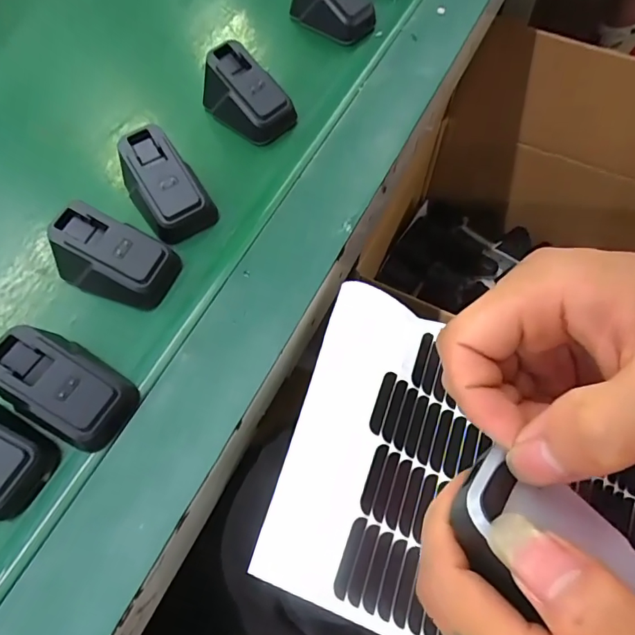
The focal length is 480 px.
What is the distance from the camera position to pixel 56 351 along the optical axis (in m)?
0.241

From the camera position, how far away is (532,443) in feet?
0.488

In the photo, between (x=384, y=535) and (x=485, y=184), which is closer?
(x=384, y=535)

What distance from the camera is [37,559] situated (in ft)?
0.759

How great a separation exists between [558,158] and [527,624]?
79.0cm

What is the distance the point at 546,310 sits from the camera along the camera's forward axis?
0.154 meters

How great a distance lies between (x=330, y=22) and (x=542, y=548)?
15.73 inches

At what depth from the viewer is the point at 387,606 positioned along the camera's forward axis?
0.756ft

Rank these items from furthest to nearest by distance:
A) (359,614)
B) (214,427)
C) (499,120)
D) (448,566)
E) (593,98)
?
1. (499,120)
2. (593,98)
3. (214,427)
4. (359,614)
5. (448,566)

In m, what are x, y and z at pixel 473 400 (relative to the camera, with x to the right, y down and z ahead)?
(0.053, 0.028, 0.161)

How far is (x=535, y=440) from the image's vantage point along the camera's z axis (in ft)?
0.487

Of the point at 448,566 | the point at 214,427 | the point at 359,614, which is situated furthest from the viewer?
the point at 214,427

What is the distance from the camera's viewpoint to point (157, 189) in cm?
29.4

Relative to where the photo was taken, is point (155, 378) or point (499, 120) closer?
point (155, 378)

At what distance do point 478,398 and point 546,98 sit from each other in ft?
2.261

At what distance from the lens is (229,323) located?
0.906 feet

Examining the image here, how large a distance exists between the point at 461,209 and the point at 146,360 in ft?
2.596

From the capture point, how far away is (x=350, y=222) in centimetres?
30.7

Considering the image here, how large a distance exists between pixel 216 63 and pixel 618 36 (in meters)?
1.338

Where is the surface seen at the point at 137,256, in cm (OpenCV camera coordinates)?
(-10.5, -3.6, 27.7)

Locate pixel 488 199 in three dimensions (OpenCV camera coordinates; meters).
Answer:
(0.321, -0.221, 0.892)

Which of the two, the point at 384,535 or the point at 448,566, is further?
the point at 384,535

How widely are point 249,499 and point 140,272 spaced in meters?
0.148
